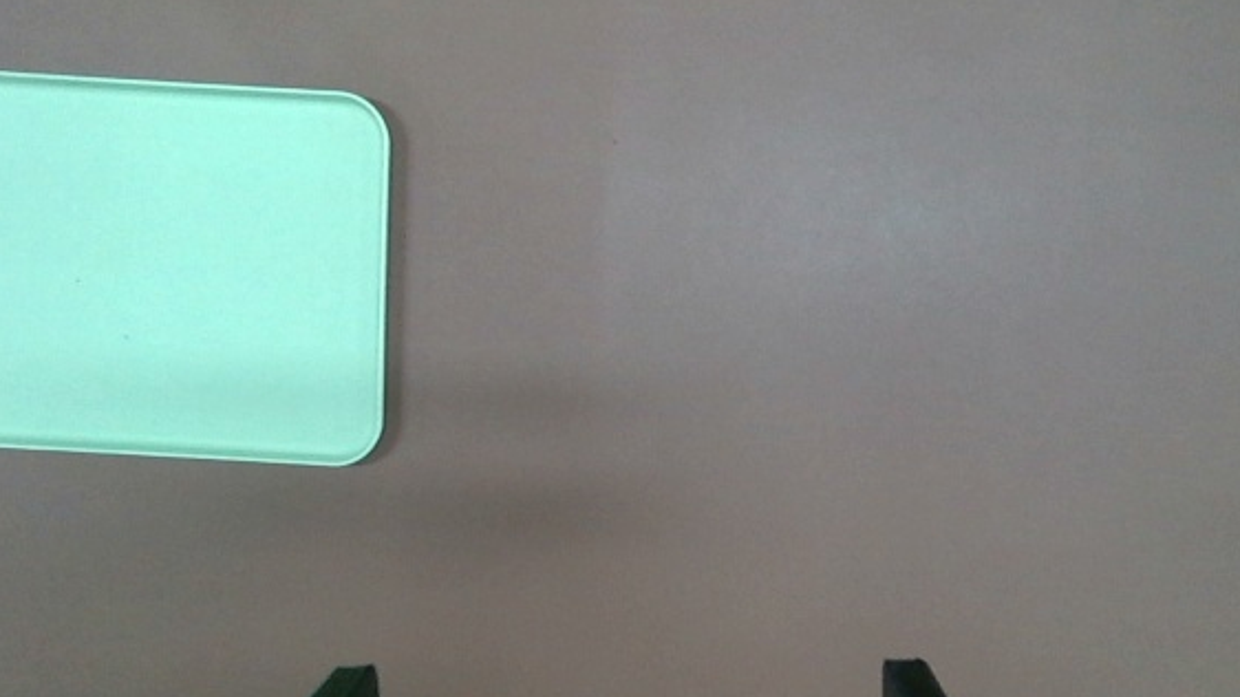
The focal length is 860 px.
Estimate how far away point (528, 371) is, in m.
0.620
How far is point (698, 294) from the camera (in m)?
0.615
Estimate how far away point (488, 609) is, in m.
0.636
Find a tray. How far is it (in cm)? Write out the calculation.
Position in the image: (182, 234)
Edge pixels: (169, 454), (189, 84)
Apparent size = √((189 − 169)² + (454 − 84)²) = 371 px
Actual size ≈ 26.7 cm
Distance = focal length × actual size / apparent size = 860 × 26.7 / 371 = 61.9 cm
